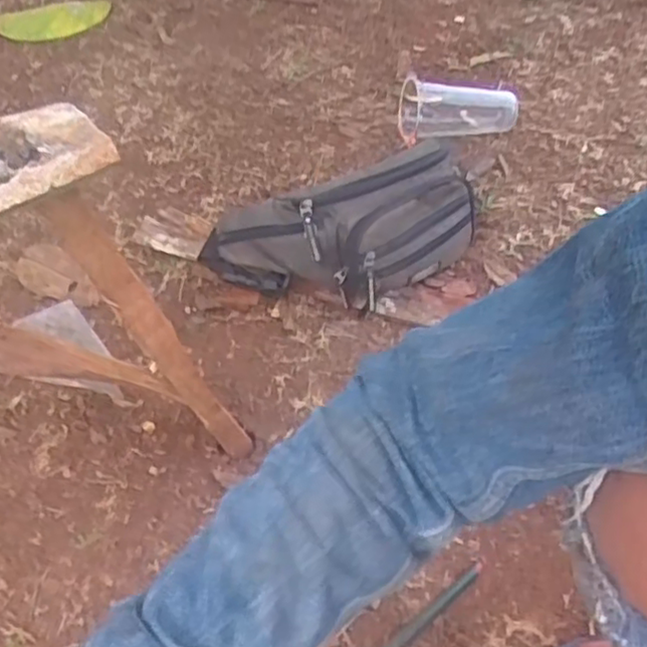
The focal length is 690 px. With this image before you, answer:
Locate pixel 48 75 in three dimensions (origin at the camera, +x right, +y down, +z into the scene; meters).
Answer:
(-0.438, -0.395, 1.098)

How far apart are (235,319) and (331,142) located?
33.7cm

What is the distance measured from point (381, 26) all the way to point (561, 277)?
1.014 meters

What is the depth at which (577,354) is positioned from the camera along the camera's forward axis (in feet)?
0.792

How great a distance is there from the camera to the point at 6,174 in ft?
1.077

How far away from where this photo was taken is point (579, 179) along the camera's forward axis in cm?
92.4

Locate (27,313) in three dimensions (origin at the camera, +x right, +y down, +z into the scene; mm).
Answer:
(-344, -11, 799)

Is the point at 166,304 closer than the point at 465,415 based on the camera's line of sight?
No

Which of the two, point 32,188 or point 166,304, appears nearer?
point 32,188

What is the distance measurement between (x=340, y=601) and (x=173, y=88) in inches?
37.00

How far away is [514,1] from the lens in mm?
1231

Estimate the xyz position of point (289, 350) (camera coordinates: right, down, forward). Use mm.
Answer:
(-37, 29, 754)

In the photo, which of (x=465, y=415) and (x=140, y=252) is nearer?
(x=465, y=415)

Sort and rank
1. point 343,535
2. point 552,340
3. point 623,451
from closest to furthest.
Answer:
point 623,451, point 552,340, point 343,535

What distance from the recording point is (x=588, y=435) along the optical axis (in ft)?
0.772

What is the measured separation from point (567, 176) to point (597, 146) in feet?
0.272

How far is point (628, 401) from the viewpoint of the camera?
0.230m

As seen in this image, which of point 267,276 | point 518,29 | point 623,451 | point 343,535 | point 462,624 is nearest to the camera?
point 623,451

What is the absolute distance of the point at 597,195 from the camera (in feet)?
2.980

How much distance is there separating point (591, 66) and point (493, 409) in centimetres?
100.2

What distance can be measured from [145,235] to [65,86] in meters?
0.397

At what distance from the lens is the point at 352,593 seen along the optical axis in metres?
0.313

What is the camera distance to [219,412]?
619 mm
